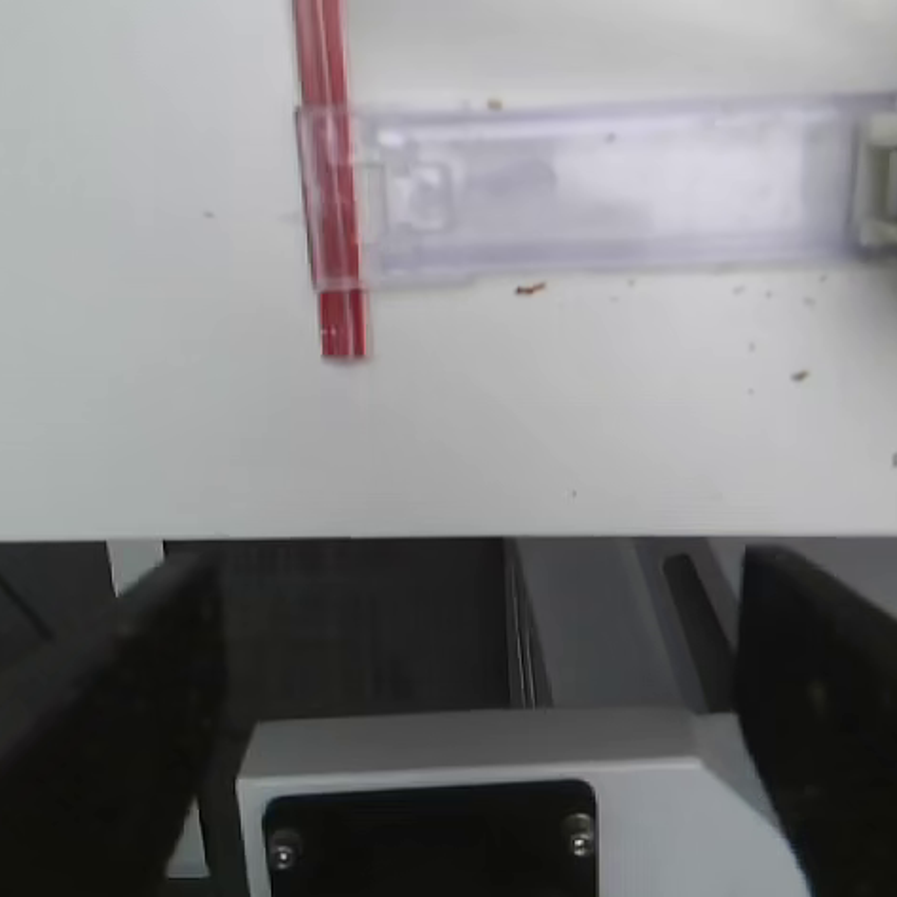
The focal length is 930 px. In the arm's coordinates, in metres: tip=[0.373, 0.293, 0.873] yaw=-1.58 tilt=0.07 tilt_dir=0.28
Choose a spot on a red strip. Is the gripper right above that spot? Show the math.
Red strip: pixel (351, 317)
Going straight down, the gripper lands at: (483, 380)
Gap right in the image ≈ -0.031 m
Gap up in the image ≈ 0.016 m
Image right, in the arm's axes = (cos(yaw), sin(yaw)) = (cos(-1.58), sin(-1.58)) = (-0.009, -1.000)
Image up, in the arm's axes = (-sin(yaw), cos(yaw)) = (1.000, -0.009)
Move = gap right × image right + gap up × image up = -0.031 × (-0.009, -1.000) + 0.016 × (1.000, -0.009) = (0.016, 0.031) m
New position = tip + move = (0.373, 0.293) + (0.016, 0.031) = (0.389, 0.324) m
Length of the move = √(0.016² + 0.031²) = 0.035 m
Lined up (within 0.02 m)? 0.035 ≥ 0.02, so no
